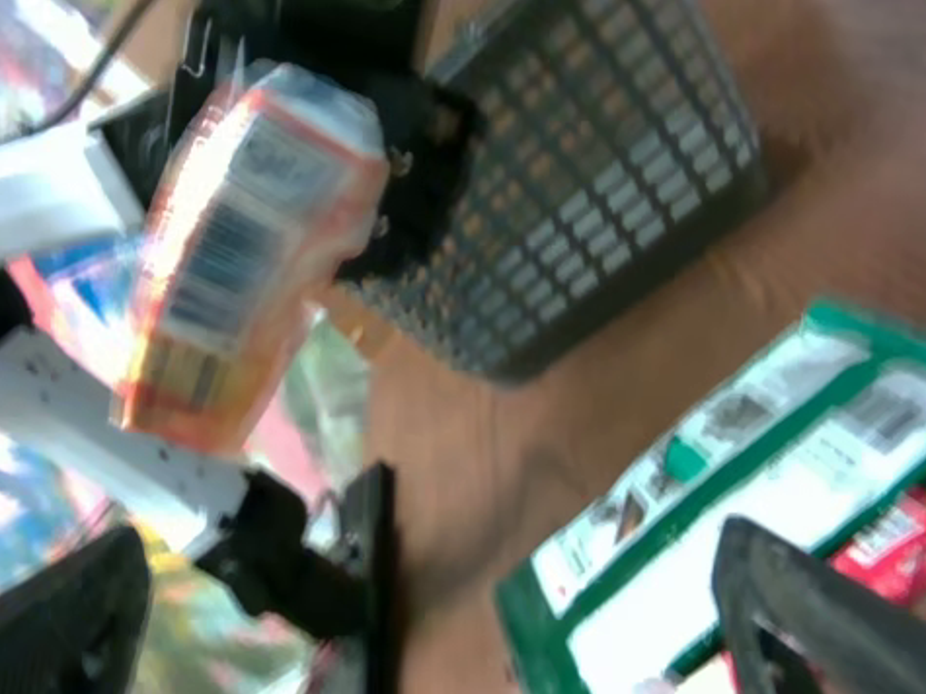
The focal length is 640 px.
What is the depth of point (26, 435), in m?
0.42
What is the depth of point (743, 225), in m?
0.55
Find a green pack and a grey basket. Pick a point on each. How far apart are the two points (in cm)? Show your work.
Green pack: pixel (847, 412), depth: about 33.9 cm
Grey basket: pixel (617, 172), depth: about 52.5 cm
Gap across the image: about 19.1 cm
Depth gap = 52.5 - 33.9 = 18.6 cm
Total distance = sqrt(gap across the image^2 + depth gap^2) = sqrt(19.1^2 + 18.6^2) = 26.7 cm
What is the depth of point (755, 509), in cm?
33.9
